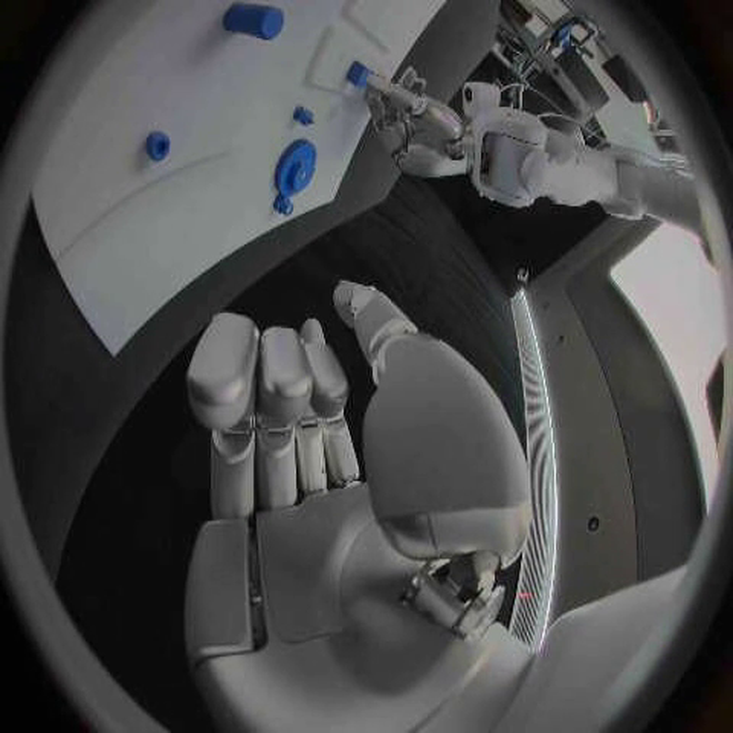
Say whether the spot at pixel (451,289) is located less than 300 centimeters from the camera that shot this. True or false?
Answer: true
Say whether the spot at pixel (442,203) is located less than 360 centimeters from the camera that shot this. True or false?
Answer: true
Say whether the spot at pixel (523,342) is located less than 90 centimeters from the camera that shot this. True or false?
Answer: false
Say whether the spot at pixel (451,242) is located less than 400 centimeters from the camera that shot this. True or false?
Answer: true
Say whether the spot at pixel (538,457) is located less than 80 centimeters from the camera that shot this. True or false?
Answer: false
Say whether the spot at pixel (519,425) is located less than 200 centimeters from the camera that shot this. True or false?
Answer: true
